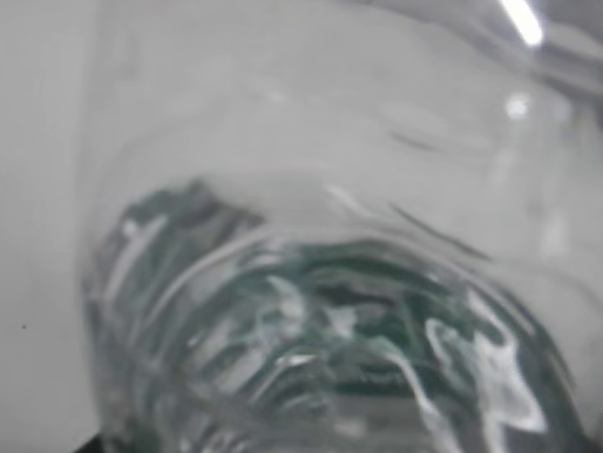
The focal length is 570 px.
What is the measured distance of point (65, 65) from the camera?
0.283m

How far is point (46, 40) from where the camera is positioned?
0.287 m

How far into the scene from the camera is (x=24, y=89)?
0.263m

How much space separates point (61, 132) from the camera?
0.255 meters
